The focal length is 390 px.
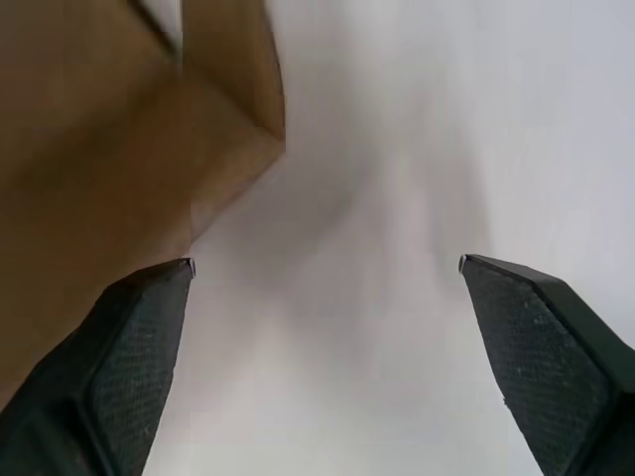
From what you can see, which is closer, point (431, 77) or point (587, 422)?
point (587, 422)

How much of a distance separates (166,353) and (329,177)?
6.9 cm

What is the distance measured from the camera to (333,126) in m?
0.123

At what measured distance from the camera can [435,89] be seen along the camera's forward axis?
0.122m

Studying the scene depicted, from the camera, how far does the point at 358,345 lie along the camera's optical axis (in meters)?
0.117

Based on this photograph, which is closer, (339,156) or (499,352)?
(499,352)

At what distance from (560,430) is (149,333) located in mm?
75

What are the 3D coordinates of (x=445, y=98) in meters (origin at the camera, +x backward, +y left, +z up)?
(-0.121, -0.042, 0.042)

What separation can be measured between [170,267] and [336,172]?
0.191ft

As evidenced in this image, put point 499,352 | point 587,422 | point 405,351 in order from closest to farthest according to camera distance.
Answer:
point 587,422, point 499,352, point 405,351

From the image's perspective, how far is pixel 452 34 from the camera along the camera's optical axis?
12.4 centimetres

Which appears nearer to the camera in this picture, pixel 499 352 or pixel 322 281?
pixel 499 352

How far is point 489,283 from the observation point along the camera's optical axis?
89 millimetres

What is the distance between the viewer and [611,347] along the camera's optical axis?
0.061m

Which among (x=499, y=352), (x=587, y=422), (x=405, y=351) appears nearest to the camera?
(x=587, y=422)

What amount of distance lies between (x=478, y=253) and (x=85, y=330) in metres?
0.104

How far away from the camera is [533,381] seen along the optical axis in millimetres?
72

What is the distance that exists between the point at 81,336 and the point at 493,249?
10.8 cm

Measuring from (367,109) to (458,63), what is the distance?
32 millimetres

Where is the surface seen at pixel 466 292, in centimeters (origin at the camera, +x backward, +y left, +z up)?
(-11.8, -4.7, -1.7)

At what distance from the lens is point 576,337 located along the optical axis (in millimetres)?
62

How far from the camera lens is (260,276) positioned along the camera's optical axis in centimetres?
12.0

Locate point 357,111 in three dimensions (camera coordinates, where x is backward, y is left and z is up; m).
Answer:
(-0.123, -0.015, 0.039)
